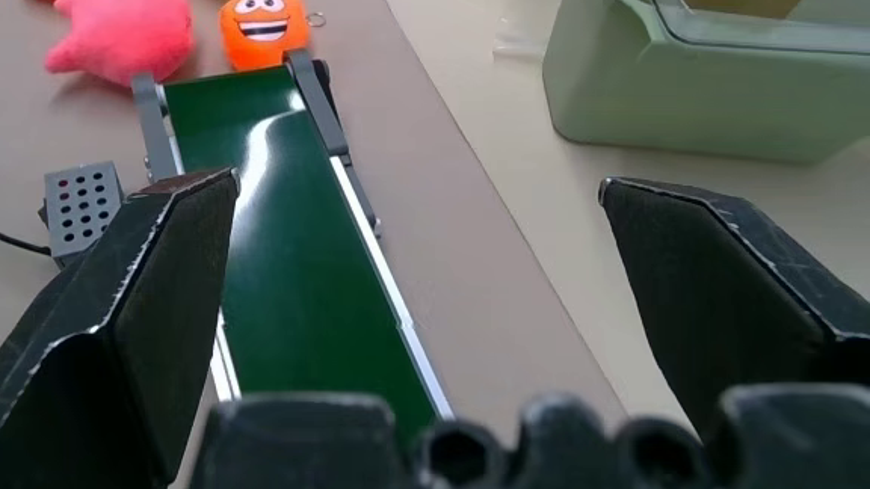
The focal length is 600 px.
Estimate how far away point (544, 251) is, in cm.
39.8
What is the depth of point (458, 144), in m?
0.446
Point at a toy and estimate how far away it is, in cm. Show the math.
Location: (130, 20)
Edges: (71, 18), (191, 38)
Apparent span = sqrt((191 - 71)**2 + (38 - 18)**2) = 122 px
Physical span ~ 8.1 cm
Distance from the camera = focal length * physical span / apparent span = 600 * 8.1 / 122 = 39.8 cm
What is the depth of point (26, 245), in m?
0.339
